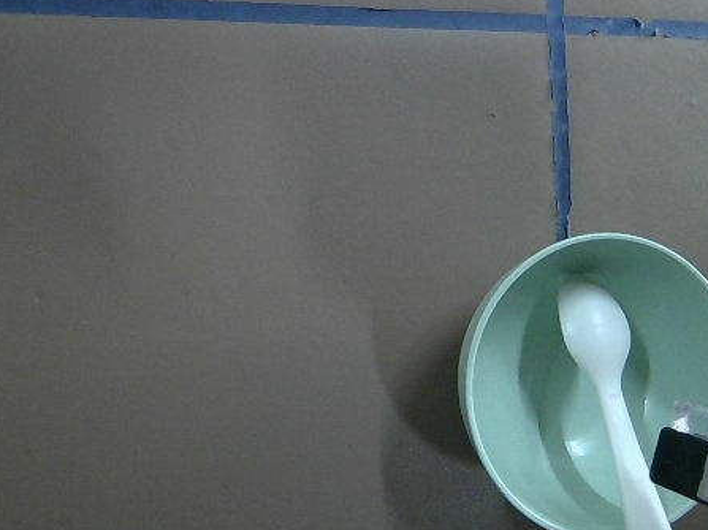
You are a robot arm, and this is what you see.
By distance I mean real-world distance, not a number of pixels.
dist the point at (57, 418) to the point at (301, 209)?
14.7 centimetres.
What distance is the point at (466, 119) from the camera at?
37.8 centimetres.
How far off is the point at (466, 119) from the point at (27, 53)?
21.4 centimetres.
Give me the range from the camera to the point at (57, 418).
33.5 centimetres.
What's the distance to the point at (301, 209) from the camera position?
36.0 centimetres.
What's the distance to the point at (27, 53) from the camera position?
33.4 centimetres.
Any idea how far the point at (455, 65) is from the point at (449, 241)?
9.1 centimetres.
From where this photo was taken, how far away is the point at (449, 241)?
37.5 centimetres.
